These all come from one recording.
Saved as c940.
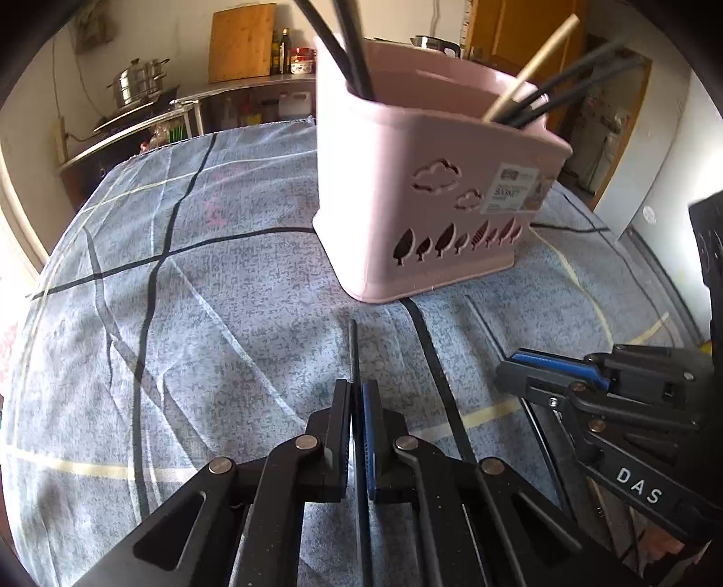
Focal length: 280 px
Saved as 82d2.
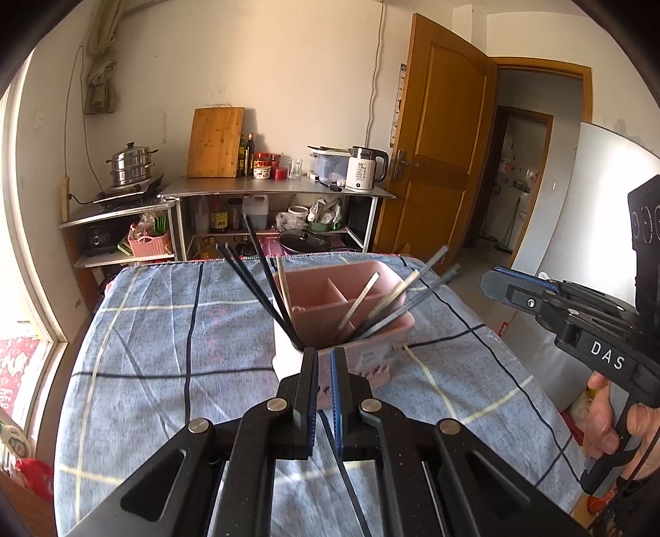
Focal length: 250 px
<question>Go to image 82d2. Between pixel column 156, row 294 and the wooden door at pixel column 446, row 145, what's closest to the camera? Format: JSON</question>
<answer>{"estimate": "pixel column 156, row 294"}</answer>
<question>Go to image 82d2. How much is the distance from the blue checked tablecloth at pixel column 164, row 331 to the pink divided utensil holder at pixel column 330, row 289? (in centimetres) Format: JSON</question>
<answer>{"estimate_cm": 27.3}</answer>
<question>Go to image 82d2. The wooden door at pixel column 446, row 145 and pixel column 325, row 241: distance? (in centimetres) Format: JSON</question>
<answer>{"estimate_cm": 99.8}</answer>
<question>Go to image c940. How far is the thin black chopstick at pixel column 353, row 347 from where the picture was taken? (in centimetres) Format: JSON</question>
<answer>{"estimate_cm": 13.9}</answer>
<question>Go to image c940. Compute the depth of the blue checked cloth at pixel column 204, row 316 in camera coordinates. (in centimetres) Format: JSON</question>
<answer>{"estimate_cm": 14.2}</answer>
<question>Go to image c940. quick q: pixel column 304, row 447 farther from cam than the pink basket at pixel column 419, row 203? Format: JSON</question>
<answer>{"estimate": false}</answer>
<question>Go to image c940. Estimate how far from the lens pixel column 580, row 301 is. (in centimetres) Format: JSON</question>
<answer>{"estimate_cm": 17.7}</answer>
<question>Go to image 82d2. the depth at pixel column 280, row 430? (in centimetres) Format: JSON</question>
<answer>{"estimate_cm": 7.1}</answer>
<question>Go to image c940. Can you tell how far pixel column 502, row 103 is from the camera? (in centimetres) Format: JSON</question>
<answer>{"estimate_cm": 9.2}</answer>
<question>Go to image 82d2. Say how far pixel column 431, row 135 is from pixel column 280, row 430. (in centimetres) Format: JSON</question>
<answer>{"estimate_cm": 163.0}</answer>
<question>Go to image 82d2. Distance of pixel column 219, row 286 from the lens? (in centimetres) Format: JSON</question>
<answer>{"estimate_cm": 45.7}</answer>
